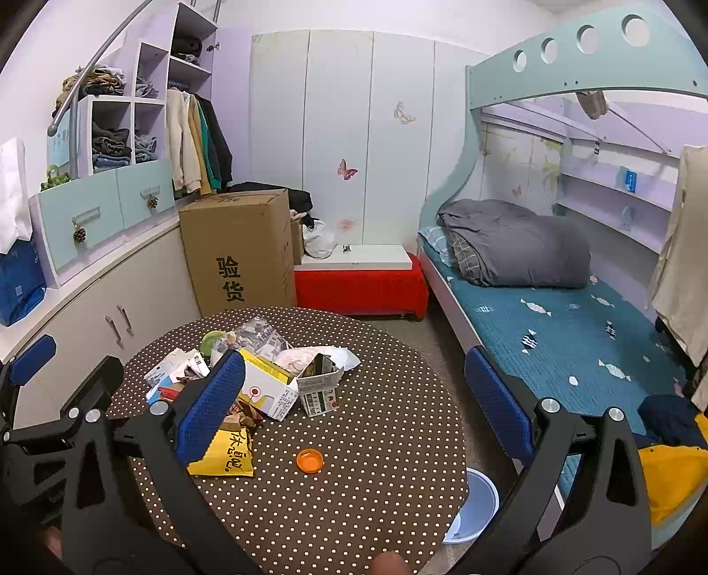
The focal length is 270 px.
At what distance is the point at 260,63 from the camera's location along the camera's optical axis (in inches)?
51.27

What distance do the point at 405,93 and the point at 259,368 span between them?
177.8cm

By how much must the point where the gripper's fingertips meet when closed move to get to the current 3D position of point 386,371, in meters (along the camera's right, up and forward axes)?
(0.048, -0.111, 0.270)

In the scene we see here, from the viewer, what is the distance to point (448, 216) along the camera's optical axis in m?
1.562

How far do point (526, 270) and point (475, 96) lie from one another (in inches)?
43.14

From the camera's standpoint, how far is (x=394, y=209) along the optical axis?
1755mm

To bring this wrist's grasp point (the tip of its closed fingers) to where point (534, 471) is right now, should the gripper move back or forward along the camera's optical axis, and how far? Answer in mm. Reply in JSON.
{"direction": "back", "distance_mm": 88}

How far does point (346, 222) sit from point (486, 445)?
1512 mm

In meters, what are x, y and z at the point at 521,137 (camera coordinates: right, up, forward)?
(1.209, 0.998, 1.513)

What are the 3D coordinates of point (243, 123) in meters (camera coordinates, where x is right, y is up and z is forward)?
(-0.689, 0.945, 1.403)

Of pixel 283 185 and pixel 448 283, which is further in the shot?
pixel 283 185

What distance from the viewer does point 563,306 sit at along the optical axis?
1035 millimetres

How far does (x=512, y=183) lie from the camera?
1.658 m

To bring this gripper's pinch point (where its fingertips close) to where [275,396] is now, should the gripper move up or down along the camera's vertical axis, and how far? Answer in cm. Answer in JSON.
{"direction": "down", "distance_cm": 11.4}

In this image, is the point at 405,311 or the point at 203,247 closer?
the point at 203,247

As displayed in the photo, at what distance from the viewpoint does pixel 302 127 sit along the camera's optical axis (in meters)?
1.512

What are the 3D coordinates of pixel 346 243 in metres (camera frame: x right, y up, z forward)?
(-0.055, 0.217, 1.839)

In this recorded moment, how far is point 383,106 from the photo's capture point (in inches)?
58.66

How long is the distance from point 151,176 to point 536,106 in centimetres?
207.4

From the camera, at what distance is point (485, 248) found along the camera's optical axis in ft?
4.036

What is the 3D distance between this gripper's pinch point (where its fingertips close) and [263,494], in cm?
23.7

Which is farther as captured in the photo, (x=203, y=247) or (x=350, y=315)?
(x=350, y=315)

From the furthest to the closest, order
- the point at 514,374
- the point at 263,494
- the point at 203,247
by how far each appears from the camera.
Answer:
1. the point at 203,247
2. the point at 514,374
3. the point at 263,494

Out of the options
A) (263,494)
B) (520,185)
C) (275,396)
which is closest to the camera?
(263,494)

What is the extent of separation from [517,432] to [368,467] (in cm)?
25.9

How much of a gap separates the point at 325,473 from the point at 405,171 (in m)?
1.711

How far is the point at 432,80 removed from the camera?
1412 mm
